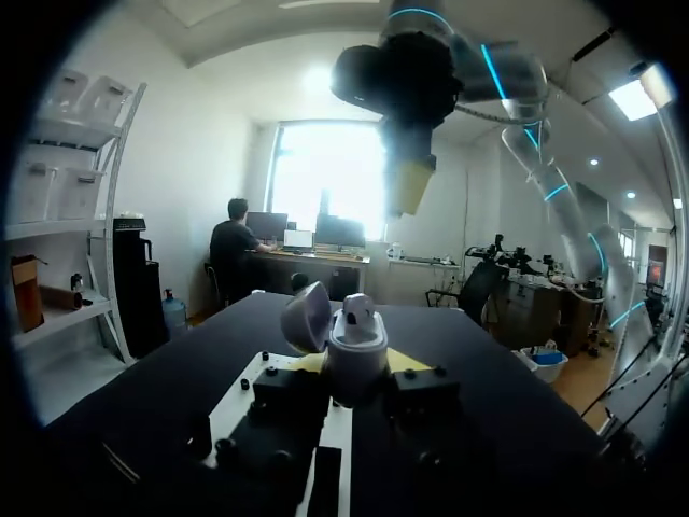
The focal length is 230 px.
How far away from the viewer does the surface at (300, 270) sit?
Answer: Looks like 228 centimetres.
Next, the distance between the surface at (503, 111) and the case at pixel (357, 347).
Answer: Best guess: 293 centimetres.
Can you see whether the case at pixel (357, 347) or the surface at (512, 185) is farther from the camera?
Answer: The surface at (512, 185) is further.
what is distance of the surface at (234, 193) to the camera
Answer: 237 centimetres or so.
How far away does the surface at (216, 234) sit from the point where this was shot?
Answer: Somewhere near 176 centimetres.
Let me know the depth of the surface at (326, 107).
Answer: Depth: 221 centimetres.
